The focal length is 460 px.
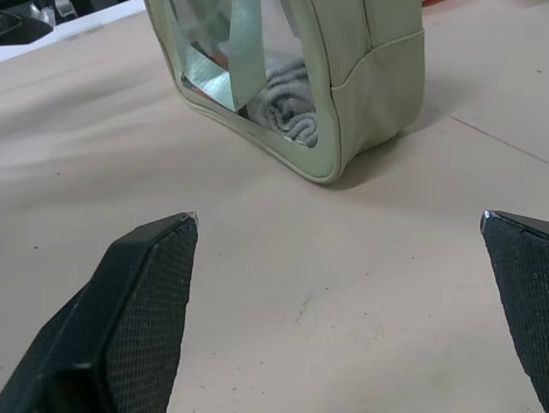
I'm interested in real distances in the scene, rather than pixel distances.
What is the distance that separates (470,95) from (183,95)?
263mm

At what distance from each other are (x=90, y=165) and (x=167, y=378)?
360 mm

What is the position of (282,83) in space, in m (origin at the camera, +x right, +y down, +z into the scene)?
(0.006, -0.087, 0.320)

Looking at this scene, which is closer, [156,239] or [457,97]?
[156,239]

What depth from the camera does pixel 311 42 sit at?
24.2cm

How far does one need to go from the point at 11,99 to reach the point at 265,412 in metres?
0.54

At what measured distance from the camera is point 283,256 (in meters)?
0.27

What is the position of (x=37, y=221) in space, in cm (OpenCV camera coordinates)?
(-18.1, 1.1, 35.7)

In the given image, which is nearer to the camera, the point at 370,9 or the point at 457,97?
the point at 370,9

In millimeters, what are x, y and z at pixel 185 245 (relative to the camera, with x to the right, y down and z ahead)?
(-18, 8, 95)

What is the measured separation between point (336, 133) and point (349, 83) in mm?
31

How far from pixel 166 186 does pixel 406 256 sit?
0.631 ft

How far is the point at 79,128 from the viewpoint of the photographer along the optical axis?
1.522ft

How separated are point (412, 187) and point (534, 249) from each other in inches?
8.24

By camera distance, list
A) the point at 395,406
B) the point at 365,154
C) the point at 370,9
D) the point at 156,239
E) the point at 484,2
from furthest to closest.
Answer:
1. the point at 484,2
2. the point at 365,154
3. the point at 370,9
4. the point at 395,406
5. the point at 156,239

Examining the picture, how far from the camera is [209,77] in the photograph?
359 millimetres

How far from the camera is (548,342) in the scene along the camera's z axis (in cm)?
7.5

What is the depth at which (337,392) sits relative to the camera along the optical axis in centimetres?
19.7

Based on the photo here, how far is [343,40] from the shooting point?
0.25 metres

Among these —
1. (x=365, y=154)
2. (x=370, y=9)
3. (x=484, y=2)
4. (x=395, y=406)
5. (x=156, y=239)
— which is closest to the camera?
(x=156, y=239)

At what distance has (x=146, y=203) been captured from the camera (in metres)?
0.34

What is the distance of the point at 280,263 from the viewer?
0.26m
